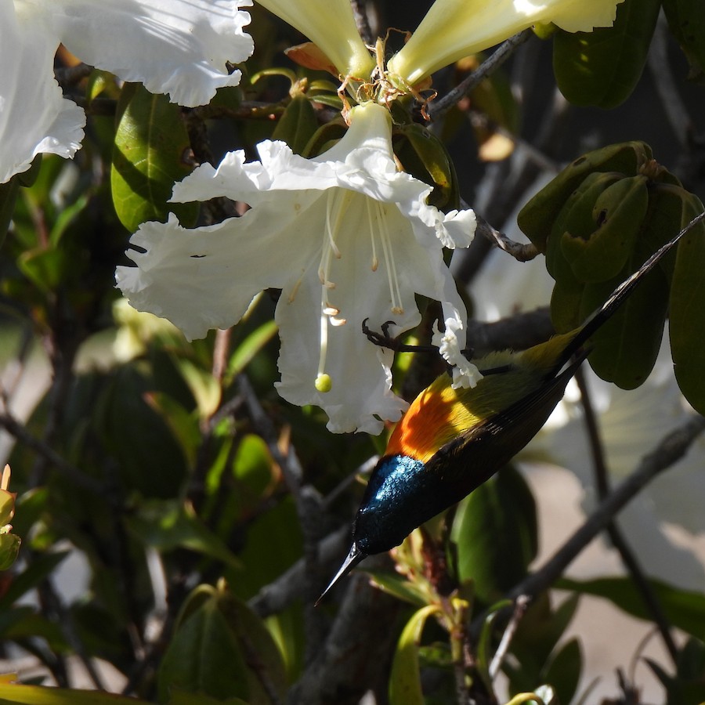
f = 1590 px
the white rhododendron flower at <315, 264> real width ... 7.9 centimeters
